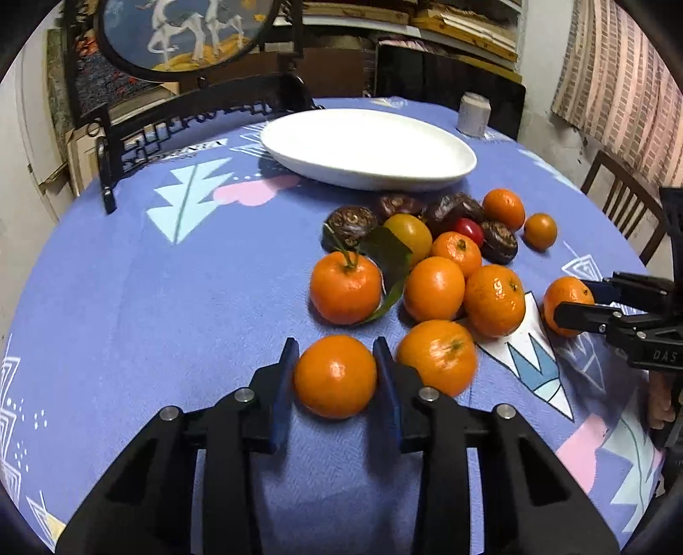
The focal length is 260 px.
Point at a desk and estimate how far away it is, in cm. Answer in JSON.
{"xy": [170, 299], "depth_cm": 15.3}
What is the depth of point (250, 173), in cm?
26.2
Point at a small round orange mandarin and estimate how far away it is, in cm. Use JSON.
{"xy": [335, 376], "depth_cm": 9.7}
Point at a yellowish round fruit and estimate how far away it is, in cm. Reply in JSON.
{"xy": [407, 232], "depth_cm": 15.8}
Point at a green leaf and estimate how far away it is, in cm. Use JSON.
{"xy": [391, 255], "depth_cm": 13.8}
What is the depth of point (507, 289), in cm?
12.5
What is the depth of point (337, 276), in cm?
13.3
